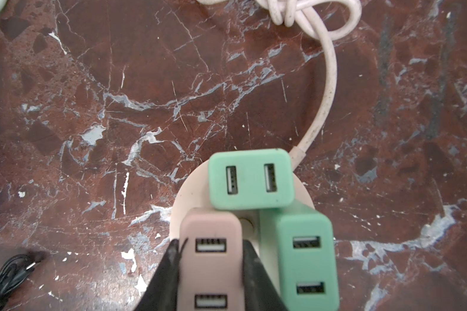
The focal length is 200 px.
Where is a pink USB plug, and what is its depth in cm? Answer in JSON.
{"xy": [210, 288], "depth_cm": 7.6}
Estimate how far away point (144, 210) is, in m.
0.168
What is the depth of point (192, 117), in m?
0.174
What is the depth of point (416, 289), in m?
0.152
